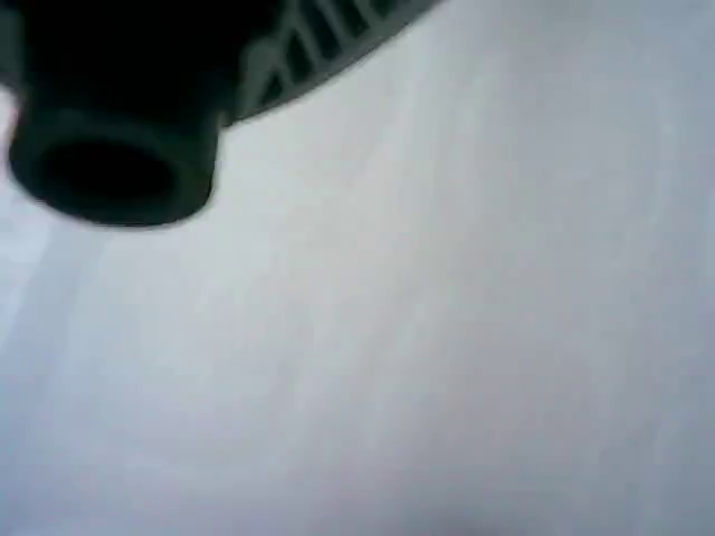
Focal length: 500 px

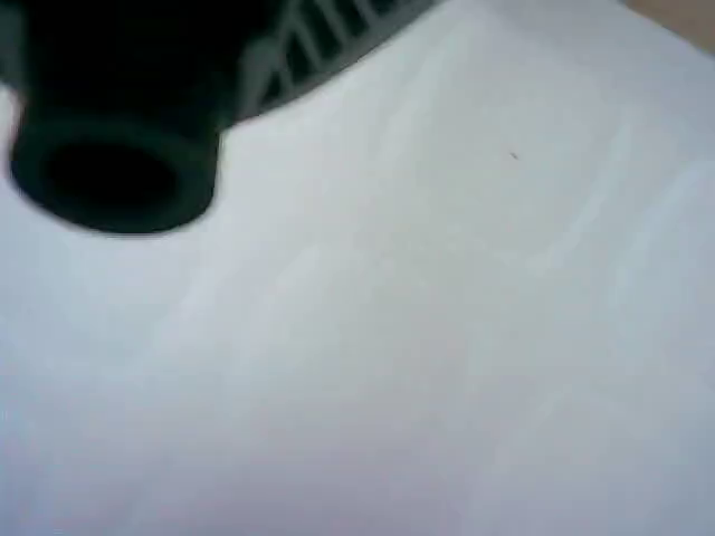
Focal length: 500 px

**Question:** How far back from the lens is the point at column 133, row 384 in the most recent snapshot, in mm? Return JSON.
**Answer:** {"estimate_mm": 262}

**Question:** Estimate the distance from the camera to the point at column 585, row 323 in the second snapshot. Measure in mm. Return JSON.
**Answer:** {"estimate_mm": 280}

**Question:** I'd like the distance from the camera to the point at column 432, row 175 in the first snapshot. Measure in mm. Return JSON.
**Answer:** {"estimate_mm": 261}

